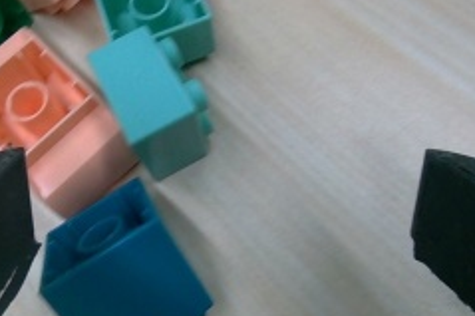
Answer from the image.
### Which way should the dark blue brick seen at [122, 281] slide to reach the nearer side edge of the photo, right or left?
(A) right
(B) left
(B)

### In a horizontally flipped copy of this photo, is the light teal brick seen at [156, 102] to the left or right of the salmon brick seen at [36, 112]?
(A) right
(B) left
(B)

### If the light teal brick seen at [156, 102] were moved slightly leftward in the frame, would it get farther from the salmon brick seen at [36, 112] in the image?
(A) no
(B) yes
(A)

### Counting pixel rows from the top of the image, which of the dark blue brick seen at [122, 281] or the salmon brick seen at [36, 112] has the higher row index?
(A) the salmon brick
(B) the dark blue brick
(B)

